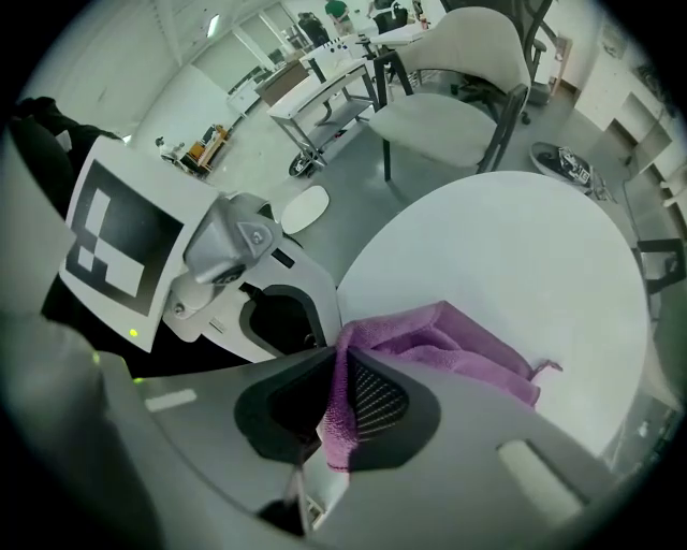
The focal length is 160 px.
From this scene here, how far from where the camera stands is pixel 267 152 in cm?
196.8

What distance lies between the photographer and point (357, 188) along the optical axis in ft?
2.969

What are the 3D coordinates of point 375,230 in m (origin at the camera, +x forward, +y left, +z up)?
(0.816, -0.154, 0.201)

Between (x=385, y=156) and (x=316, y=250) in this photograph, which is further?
(x=316, y=250)

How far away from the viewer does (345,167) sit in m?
0.980

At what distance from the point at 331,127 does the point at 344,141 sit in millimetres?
199

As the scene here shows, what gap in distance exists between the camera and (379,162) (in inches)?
34.91

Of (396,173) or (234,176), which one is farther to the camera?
(234,176)

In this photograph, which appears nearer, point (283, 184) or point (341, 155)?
point (341, 155)

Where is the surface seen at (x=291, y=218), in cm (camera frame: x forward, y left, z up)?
(105.1, 36.4, 34.6)

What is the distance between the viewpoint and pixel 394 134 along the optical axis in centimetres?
41.6

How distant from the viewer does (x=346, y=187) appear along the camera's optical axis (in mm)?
939

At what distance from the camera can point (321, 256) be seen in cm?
91.3

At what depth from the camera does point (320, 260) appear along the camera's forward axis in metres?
0.913

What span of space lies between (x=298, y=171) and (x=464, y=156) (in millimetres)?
1510

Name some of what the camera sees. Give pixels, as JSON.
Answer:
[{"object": "chair", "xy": [462, 98]}]

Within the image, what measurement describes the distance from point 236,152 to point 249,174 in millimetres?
1299

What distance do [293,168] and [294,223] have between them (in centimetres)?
90.1
